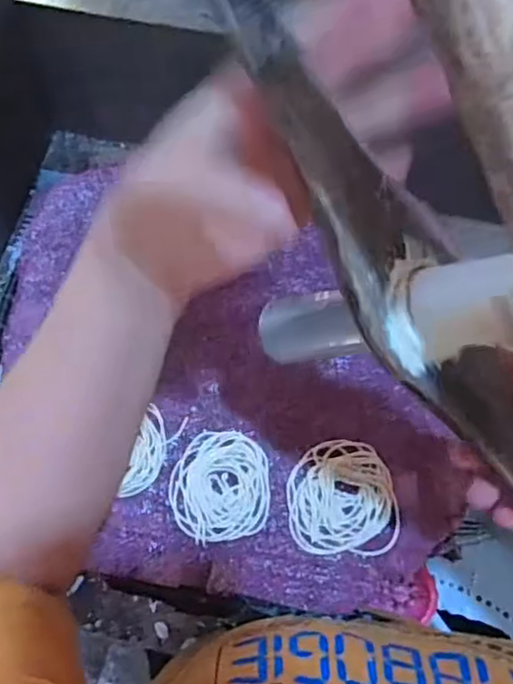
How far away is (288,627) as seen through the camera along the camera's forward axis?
341 millimetres

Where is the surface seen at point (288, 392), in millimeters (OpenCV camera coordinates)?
(22, 36, 449)

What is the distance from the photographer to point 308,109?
0.233 m

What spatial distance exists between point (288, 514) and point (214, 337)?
0.448ft

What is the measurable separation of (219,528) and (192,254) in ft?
0.653

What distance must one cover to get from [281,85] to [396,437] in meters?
0.274

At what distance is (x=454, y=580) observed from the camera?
0.603 metres

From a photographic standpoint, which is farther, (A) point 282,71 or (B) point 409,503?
(B) point 409,503

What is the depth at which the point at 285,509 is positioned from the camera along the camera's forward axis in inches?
16.41

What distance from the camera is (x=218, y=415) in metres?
0.444

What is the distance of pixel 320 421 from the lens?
0.443 meters

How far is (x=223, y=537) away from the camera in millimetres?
402

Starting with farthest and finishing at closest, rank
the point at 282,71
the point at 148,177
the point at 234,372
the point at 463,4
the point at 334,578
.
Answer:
the point at 234,372 > the point at 334,578 > the point at 148,177 > the point at 282,71 > the point at 463,4

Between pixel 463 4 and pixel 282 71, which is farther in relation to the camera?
pixel 282 71

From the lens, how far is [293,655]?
1.015 feet

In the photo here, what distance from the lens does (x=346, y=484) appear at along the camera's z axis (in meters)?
0.425

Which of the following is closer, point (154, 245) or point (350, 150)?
point (350, 150)

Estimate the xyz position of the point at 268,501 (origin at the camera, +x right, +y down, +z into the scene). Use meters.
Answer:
(0.008, 0.106, 0.414)

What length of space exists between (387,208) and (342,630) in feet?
0.723

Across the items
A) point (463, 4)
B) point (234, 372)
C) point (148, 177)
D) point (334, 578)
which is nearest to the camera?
point (463, 4)

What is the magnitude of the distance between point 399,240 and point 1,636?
0.224 m

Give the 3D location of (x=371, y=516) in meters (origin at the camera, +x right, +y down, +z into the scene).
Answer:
(0.075, 0.115, 0.413)

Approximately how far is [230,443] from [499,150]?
11.56 inches
